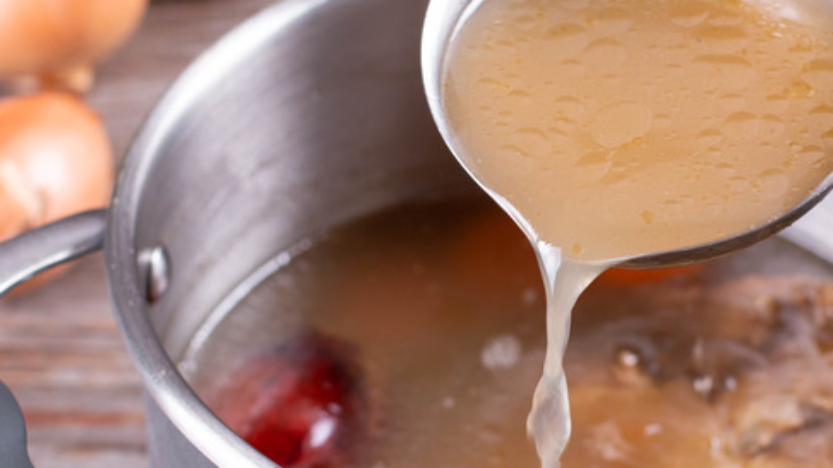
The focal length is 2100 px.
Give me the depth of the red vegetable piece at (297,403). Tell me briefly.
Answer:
Roughly 50.6 centimetres from the viewpoint.
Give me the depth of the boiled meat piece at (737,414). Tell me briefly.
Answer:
Roughly 51.5 centimetres from the viewpoint.
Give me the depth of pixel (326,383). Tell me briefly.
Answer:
Roughly 51.4 centimetres from the viewpoint.
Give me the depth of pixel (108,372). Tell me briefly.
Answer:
Roughly 59.9 centimetres from the viewpoint.
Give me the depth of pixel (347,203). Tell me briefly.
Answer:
Roughly 57.2 centimetres from the viewpoint.
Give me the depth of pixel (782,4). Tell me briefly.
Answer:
Roughly 47.0 centimetres from the viewpoint.
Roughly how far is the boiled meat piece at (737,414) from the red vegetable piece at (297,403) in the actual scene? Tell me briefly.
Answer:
Straight line: 10.7 centimetres.
